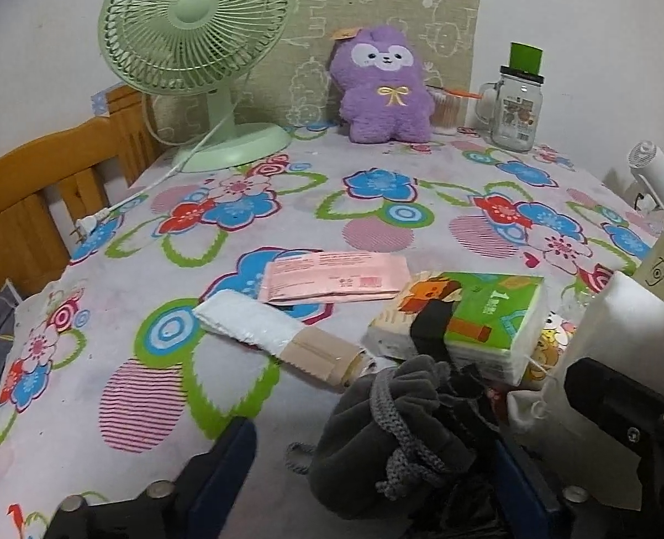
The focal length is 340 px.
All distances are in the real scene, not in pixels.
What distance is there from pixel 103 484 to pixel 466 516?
0.524 feet

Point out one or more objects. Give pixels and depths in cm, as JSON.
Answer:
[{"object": "white-and-tan wrapped roll", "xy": [274, 337], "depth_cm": 15.6}]

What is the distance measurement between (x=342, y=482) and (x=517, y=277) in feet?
0.39

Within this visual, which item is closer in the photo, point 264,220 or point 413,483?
point 413,483

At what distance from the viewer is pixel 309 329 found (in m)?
0.16

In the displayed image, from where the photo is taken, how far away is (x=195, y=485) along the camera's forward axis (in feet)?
0.22

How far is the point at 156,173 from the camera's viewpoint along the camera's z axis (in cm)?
43.4

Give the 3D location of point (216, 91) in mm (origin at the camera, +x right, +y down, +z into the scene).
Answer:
(-159, -248, 400)

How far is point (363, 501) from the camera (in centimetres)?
8.3

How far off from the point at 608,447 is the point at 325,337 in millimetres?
130

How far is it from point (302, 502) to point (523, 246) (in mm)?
245

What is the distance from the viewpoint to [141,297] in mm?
216

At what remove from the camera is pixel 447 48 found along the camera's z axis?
49.4cm

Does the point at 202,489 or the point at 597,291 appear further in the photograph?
the point at 597,291

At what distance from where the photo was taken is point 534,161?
1.470 ft

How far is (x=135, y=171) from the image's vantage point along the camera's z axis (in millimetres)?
516

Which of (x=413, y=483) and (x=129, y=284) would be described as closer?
(x=413, y=483)

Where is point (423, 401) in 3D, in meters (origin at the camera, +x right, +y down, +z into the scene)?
(0.027, 0.038, 0.091)
